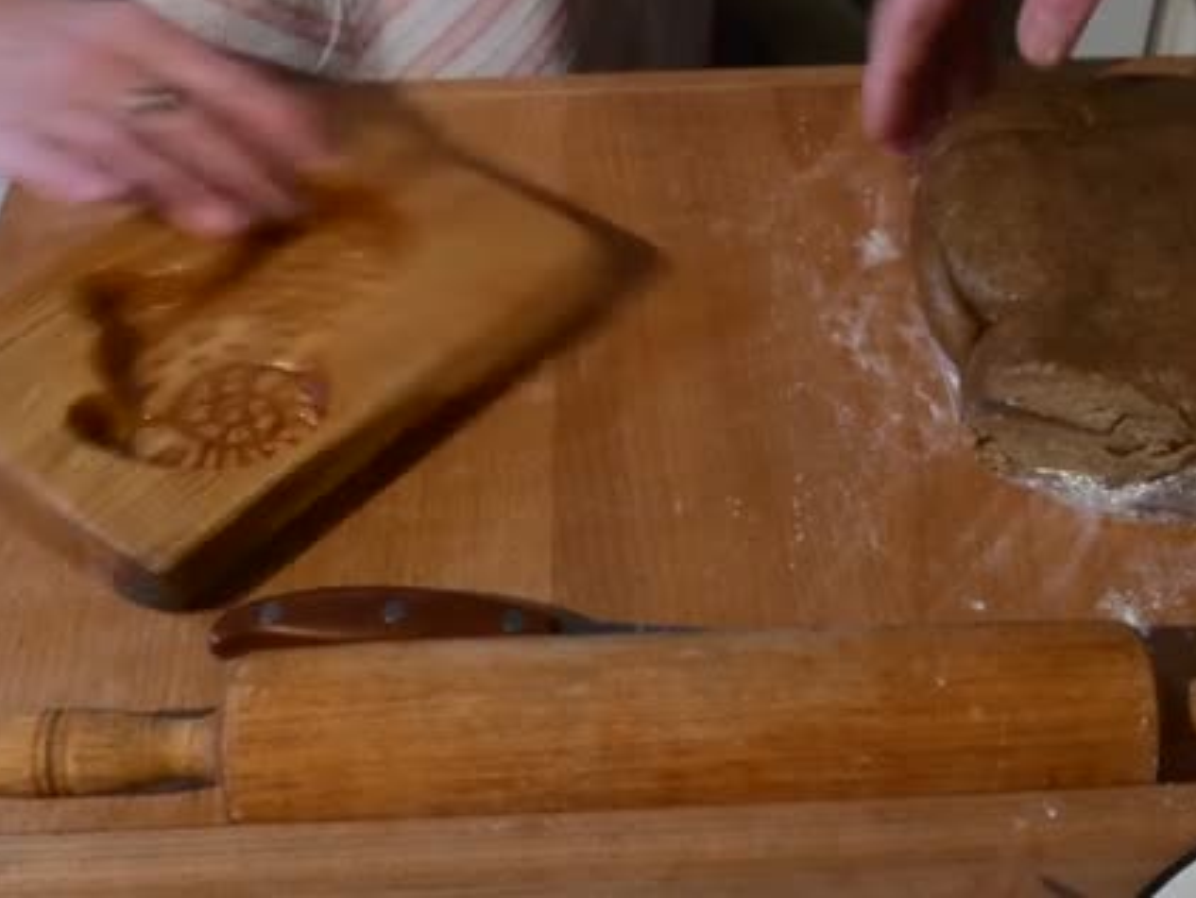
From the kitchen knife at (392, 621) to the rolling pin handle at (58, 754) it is 10 cm.
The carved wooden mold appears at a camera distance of 84 cm.
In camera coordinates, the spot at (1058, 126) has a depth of 88 cm.
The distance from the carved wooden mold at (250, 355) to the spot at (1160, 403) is 29 cm.
